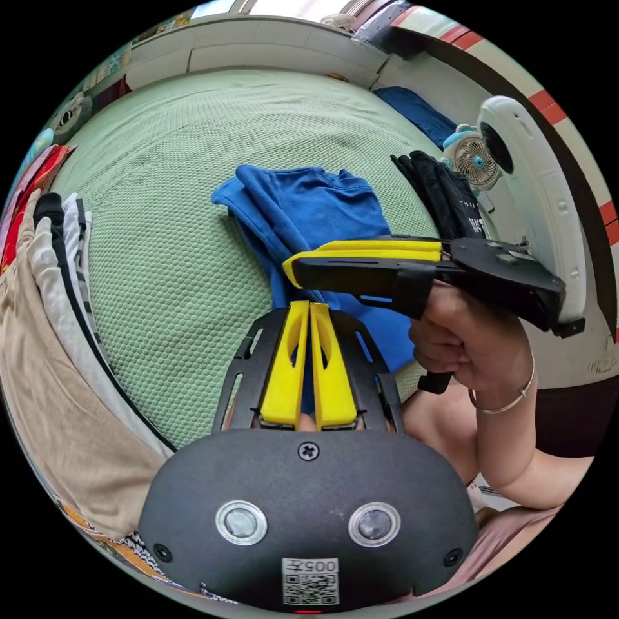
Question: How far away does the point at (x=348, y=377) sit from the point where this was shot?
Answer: The camera is separated from the point at (x=348, y=377) by 7.8 centimeters.

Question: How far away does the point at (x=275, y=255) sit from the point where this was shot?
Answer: The camera is separated from the point at (x=275, y=255) by 17.0 centimeters.

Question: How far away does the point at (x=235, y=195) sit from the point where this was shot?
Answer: The camera is separated from the point at (x=235, y=195) by 16.0 centimeters.

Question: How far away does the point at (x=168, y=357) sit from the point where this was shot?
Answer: The camera is separated from the point at (x=168, y=357) by 14.4 centimeters.

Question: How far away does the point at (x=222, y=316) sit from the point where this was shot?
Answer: The camera is separated from the point at (x=222, y=316) by 16.7 centimeters.

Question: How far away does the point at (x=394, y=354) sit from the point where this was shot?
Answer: The camera is separated from the point at (x=394, y=354) by 21.3 centimeters.

